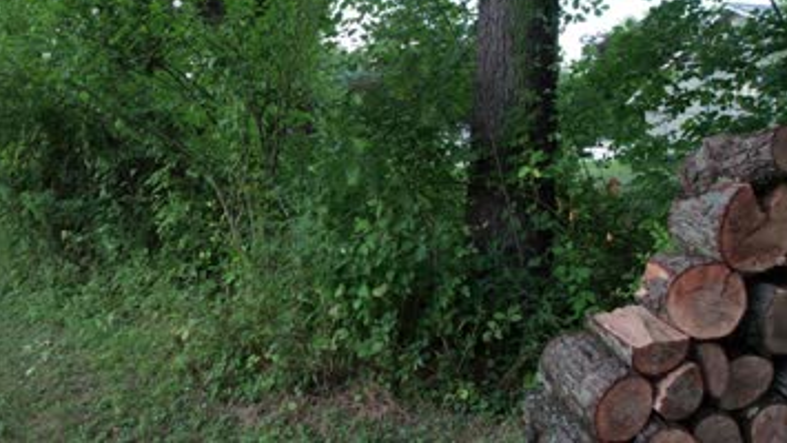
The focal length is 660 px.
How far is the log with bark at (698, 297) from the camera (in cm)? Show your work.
Endpoints: (636, 297), (747, 297)
Physical span ≈ 39.2 cm
Span in the image = 747 - 636 = 111 px
Distance = focal length · physical span / span in the image = 660 · 39.2 / 111 = 233.1 cm
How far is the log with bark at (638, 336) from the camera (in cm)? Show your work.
Endpoints: (592, 314), (673, 368)
Physical span ≈ 34.1 cm
Span in the image = √((673 - 592)² + (368 - 314)²) = 97 px
Distance = focal length · physical span / span in the image = 660 · 34.1 / 97 = 232.0 cm
